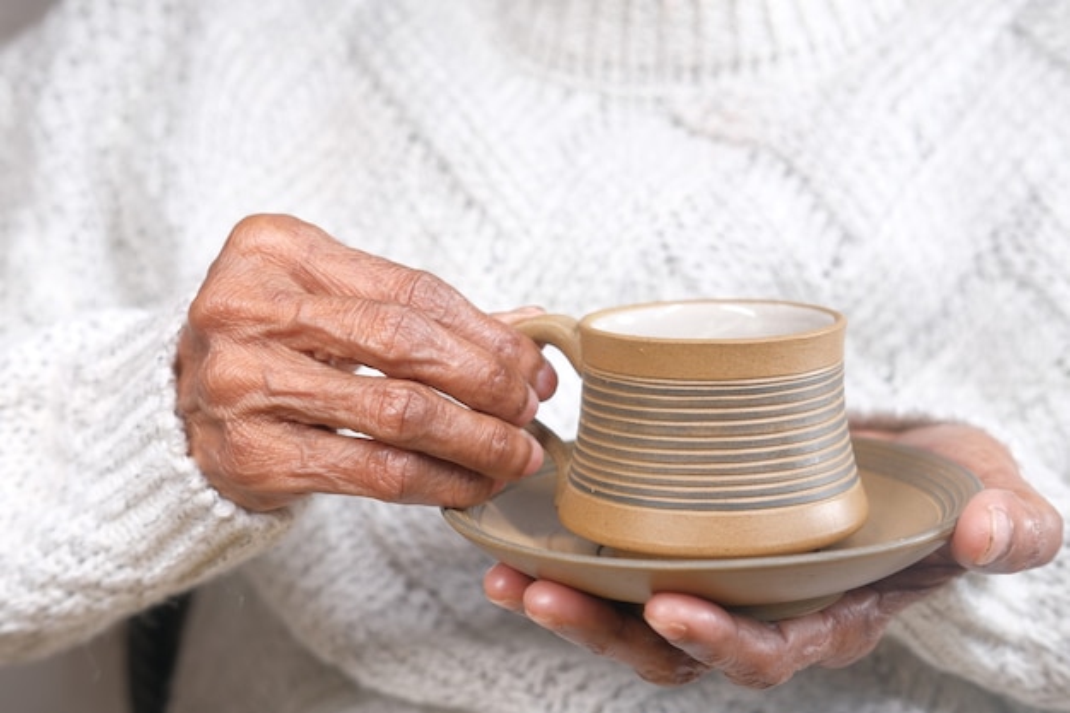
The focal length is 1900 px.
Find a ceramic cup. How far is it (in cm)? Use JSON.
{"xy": [705, 430], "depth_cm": 53.7}
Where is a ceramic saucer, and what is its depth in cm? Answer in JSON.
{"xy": [735, 583], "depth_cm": 52.0}
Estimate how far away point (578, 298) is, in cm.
75.4
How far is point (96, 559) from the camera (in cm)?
66.5
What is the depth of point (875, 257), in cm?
73.2
